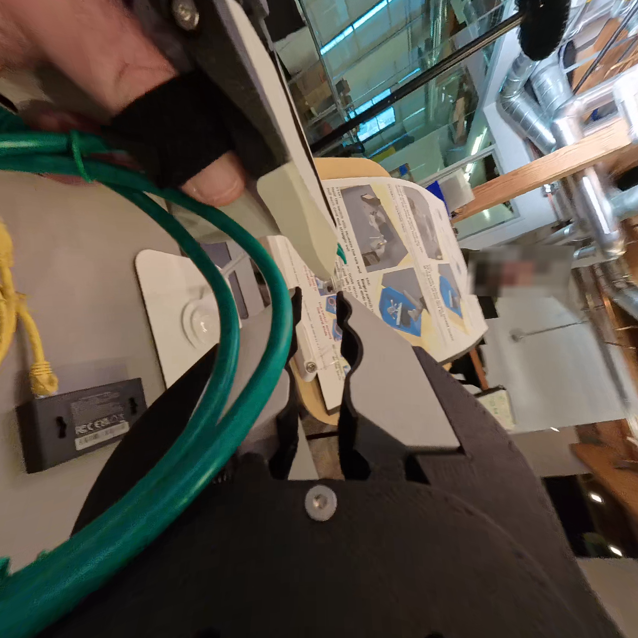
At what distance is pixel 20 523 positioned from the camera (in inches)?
7.59

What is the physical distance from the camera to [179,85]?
0.07m

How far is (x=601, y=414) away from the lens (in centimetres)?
358.9

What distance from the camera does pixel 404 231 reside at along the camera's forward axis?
39.7 centimetres

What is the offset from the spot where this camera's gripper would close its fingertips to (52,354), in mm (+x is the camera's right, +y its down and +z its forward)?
(-238, 46, 85)

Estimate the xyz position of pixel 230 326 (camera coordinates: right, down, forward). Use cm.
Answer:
(-2.8, 0.3, 8.6)

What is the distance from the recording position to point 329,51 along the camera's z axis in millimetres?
4460

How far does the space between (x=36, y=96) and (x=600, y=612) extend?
18.7cm

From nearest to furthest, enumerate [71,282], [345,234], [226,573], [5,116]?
[226,573] → [5,116] → [71,282] → [345,234]

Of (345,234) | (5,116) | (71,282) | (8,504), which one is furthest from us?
(345,234)

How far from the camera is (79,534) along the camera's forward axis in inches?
1.58

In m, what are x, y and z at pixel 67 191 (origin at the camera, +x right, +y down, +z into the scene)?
(-0.276, -0.140, 0.294)

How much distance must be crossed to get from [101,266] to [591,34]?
477.2 centimetres

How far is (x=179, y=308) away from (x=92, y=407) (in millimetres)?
167

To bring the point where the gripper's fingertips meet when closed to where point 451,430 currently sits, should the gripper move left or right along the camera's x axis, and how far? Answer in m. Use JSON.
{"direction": "right", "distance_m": 0.032}

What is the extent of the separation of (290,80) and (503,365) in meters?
5.35

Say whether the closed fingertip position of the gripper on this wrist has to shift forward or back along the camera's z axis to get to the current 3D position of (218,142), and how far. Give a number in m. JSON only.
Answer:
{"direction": "back", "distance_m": 0.070}

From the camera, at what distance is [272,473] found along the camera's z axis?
294 mm

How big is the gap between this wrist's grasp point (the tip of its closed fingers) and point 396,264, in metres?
0.26

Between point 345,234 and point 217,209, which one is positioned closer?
point 217,209

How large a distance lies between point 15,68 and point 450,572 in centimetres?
16.8

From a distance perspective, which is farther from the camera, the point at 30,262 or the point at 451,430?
the point at 30,262

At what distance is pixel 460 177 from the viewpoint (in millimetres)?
1370

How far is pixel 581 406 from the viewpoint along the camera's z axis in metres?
3.66

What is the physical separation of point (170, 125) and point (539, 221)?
424.1cm

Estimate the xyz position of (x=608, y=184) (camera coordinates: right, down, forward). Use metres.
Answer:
(2.443, -1.133, 2.261)

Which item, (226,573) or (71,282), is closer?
(226,573)
